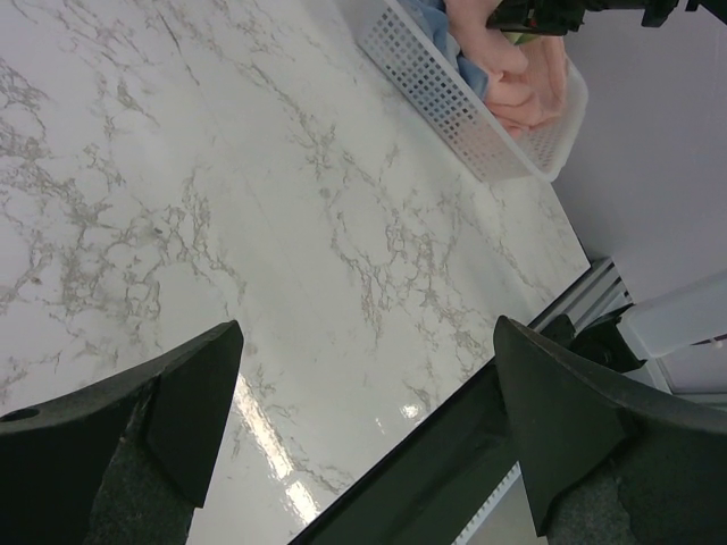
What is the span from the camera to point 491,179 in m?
0.646

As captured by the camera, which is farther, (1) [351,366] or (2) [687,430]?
(1) [351,366]

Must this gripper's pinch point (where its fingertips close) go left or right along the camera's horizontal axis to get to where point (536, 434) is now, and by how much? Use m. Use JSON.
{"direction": "right", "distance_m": 0.043}

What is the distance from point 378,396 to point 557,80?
517 mm

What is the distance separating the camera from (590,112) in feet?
2.411

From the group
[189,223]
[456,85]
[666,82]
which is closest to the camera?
[189,223]

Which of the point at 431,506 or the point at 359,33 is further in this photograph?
the point at 359,33

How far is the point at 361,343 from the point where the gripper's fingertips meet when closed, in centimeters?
34.0

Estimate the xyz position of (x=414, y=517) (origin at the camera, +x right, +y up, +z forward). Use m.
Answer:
(0.046, -0.255, 0.464)

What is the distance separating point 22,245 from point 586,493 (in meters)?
0.407

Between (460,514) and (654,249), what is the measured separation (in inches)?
22.01

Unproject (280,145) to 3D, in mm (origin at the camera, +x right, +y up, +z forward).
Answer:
(-99, 141, 488)

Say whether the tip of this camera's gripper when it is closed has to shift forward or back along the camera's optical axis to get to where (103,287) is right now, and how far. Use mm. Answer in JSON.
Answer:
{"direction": "forward", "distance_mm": 214}

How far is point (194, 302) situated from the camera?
0.400 meters

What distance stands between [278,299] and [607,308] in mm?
595

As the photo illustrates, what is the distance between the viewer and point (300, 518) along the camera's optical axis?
0.405m

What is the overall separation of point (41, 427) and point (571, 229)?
81.4 centimetres

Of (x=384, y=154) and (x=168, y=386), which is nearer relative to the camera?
(x=168, y=386)

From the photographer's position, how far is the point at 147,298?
1.246 ft

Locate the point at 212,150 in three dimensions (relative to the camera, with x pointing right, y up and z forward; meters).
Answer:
(-0.157, 0.124, 0.444)

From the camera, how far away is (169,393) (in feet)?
0.317

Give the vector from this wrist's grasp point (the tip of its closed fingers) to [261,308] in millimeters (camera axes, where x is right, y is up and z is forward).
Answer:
(-103, -14, 283)

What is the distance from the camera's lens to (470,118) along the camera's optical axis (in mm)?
558

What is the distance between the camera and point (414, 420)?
498mm

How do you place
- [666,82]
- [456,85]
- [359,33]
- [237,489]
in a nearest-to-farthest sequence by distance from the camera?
[237,489], [456,85], [359,33], [666,82]

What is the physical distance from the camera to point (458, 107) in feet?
1.829

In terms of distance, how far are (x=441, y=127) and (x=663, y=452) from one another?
1.967 feet
